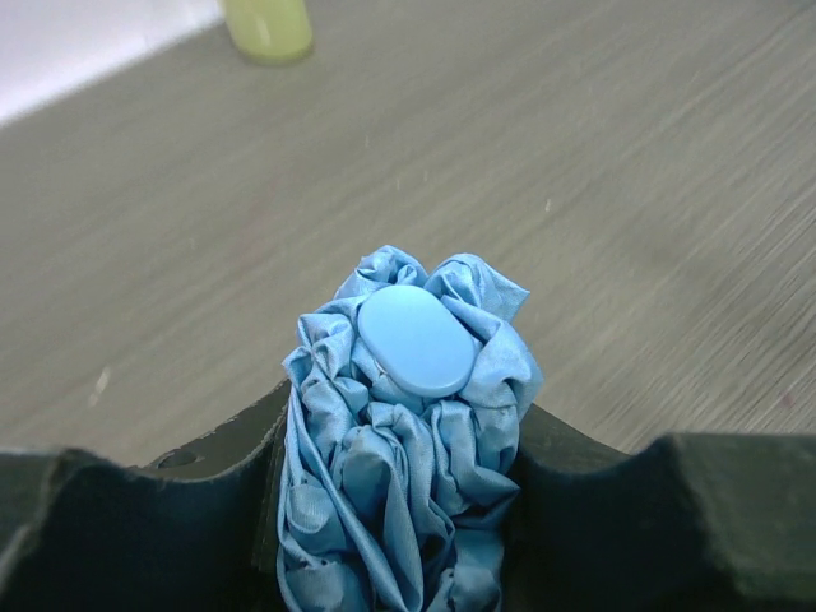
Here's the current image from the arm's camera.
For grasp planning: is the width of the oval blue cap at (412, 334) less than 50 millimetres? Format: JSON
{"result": true}
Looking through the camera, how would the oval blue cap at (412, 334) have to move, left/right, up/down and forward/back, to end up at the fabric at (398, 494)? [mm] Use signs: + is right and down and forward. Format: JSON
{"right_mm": -2, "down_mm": 24, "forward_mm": -14}
